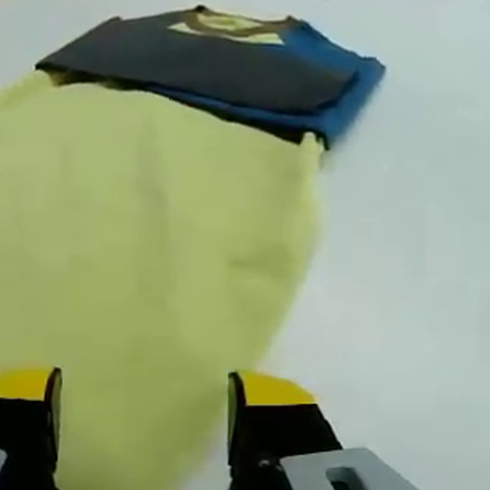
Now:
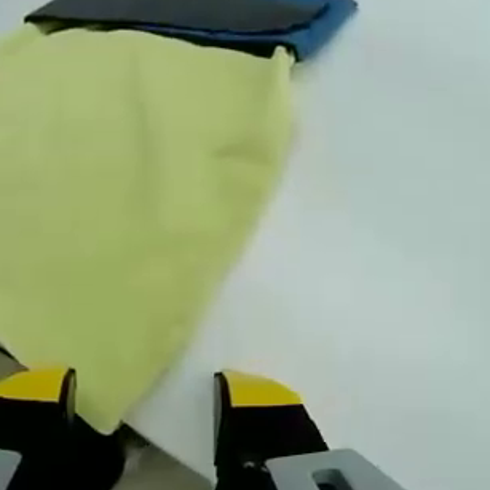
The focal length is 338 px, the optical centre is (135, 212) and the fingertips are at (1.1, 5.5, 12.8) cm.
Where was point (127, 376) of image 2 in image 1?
[135, 485]
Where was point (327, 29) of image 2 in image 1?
[356, 104]
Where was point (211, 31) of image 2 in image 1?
[234, 103]
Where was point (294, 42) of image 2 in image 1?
[323, 127]
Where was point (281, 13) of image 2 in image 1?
[309, 85]
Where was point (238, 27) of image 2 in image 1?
[263, 101]
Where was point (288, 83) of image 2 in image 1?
[315, 178]
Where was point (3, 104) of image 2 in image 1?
[10, 169]
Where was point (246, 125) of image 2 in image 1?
[268, 228]
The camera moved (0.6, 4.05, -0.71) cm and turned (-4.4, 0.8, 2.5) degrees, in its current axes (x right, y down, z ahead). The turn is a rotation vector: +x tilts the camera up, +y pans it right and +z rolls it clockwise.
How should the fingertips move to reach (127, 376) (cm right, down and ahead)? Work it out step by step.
Same point in image 1: (135, 485)
Lens distortion: too large to triangulate
Depth by eye ≈ 12.1 cm
Right of the camera ≈ -0.3 cm
Down from the camera ≈ 6.4 cm
Offset = (right, down, depth) - fingertips = (-0.3, 6.4, 12.1) - (1.1, 5.5, 12.8) = (-1.4, 0.9, -0.7) cm
Is that point where the fingertips would close? yes
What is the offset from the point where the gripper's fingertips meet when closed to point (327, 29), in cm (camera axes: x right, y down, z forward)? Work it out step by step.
Same point in image 1: (356, 104)
Lens distortion: too large to triangulate
Depth by eye ≈ 20.2 cm
Right of the camera ≈ 14.9 cm
Down from the camera ≈ -14.2 cm
Offset = (right, down, depth) - fingertips = (14.9, -14.2, 20.2) - (1.1, 5.5, 12.8) = (13.8, -19.7, 7.4) cm
Is that point where the fingertips would close? no
